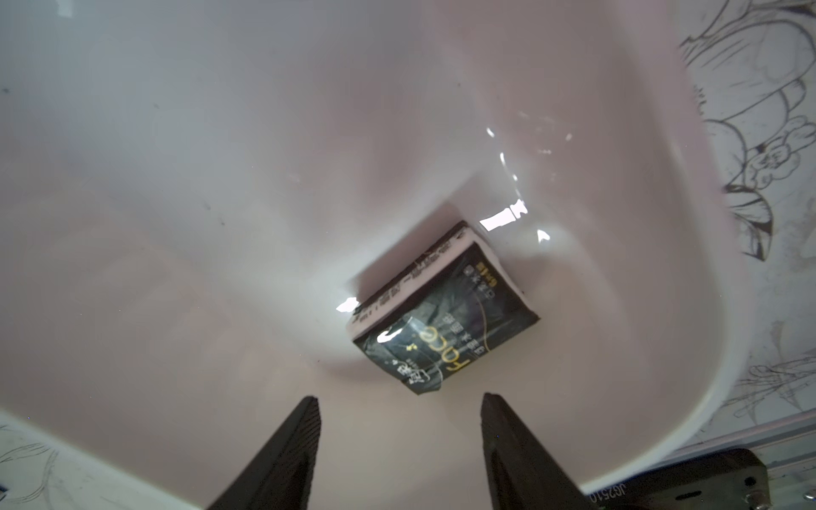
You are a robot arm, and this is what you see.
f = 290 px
Is the storage box at pixel [221, 177] higher or lower than the gripper's aim point in the wrist camera, and by what distance? Use cm. Roughly is fine. Leave out the unit. Use signs: + is down. Answer: -6
Approach-axis distance from fingertips to the storage box at pixel [221, 177], please. Use cm. Roughly is fine. Leave out the unit. Answer: 5
How far should the hand move laterally to line up with the storage box at pixel [221, 177]? Use cm. Roughly is fine. Leave out the unit. Use signs: + is right. Answer: -7
